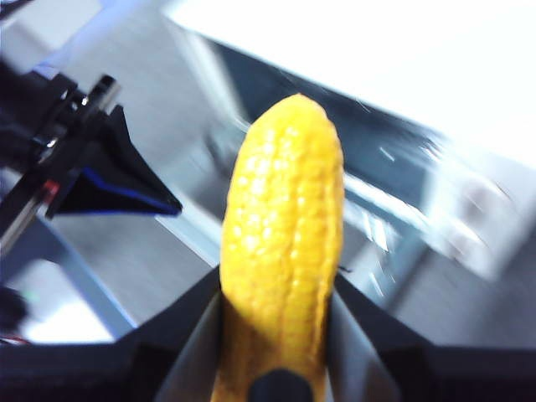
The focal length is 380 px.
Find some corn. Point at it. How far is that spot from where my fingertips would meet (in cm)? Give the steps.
Where the fingertips would meet: at (274, 272), depth ≈ 13.4 cm
Corn: at (281, 238), depth ≈ 9.6 cm
Ahead = object depth − fingertip depth = 9.6 − 13.4 = -3.8 cm
Right of the fingertips ≈ 0.2 cm
Down from the fingertips ≈ -1.6 cm
Distance = √(ahead² + right² + down²) = √((-3.8)² + 0.2² + (-1.6)²) = 4.1 cm
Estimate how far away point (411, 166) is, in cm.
30.5
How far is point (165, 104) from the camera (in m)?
0.63
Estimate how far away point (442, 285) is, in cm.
39.4
